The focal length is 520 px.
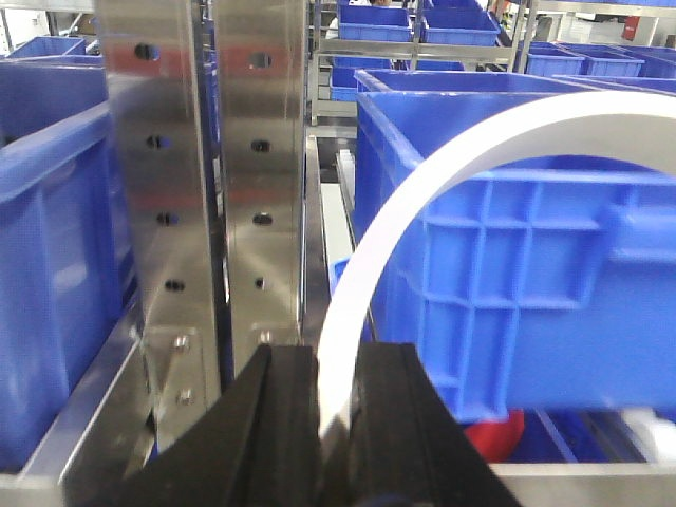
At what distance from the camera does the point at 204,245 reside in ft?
1.087

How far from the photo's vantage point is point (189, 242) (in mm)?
330

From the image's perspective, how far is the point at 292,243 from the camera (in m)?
0.344

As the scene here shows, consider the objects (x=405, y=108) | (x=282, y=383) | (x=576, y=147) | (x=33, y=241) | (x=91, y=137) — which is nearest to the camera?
(x=282, y=383)

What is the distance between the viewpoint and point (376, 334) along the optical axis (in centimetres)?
44.1

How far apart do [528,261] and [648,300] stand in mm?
79

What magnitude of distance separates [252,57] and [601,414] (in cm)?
33.6

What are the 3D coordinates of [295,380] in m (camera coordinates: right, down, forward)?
(-0.007, 0.028, 0.098)

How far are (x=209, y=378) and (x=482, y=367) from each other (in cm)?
19.2

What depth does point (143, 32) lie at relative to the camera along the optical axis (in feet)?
0.881

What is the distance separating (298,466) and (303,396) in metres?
0.017

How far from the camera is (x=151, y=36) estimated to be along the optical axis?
0.270m

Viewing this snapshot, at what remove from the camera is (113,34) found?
268mm

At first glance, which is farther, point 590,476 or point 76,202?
point 76,202

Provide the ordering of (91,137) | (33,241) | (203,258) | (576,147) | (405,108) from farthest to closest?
(405,108), (203,258), (91,137), (33,241), (576,147)

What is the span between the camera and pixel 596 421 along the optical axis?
0.384 metres

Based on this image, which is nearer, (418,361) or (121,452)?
(418,361)

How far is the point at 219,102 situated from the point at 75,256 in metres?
0.130

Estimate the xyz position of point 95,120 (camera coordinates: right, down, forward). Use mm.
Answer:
(-142, -65, 321)

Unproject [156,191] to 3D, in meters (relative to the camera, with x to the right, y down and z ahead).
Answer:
(-0.102, -0.022, 0.312)

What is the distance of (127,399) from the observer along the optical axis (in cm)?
34.4

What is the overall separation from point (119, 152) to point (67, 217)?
1.97 inches

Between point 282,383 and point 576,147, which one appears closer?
point 282,383
